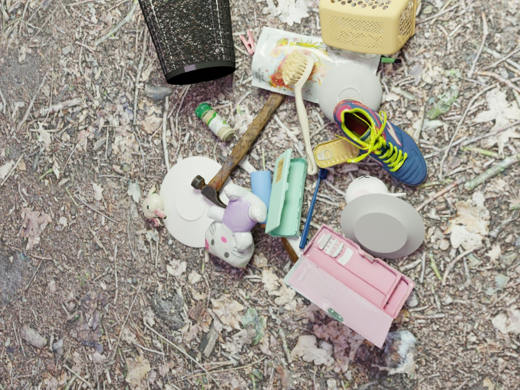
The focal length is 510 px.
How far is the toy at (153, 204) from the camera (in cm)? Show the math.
Opposite edges: (147, 193), (160, 226)
Actual span ≈ 8.9 cm
Apparent span = sqrt((160 - 147)^2 + (226 - 193)^2) = 35 px
Depth = focal length * actual span / apparent span = 510 * 8.9 / 35 = 129.7 cm
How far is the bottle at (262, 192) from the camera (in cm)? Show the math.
Opposite edges: (267, 170), (267, 208)
Actual span ≈ 8.9 cm
Apparent span = 208 - 170 = 38 px
Depth = focal length * actual span / apparent span = 510 * 8.9 / 38 = 119.4 cm
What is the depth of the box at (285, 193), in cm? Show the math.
Opposite edges: (291, 149), (280, 237)
Actual span ≈ 19.3 cm
Apparent span = sqrt((291 - 280)^2 + (237 - 149)^2) = 89 px
Depth = focal length * actual span / apparent span = 510 * 19.3 / 89 = 110.6 cm
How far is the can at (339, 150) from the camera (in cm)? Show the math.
Opposite edges: (315, 160), (359, 148)
Actual span ≈ 9.8 cm
Apparent span = sqrt((359 - 315)^2 + (160 - 148)^2) = 46 px
Depth = focal length * actual span / apparent span = 510 * 9.8 / 46 = 108.7 cm
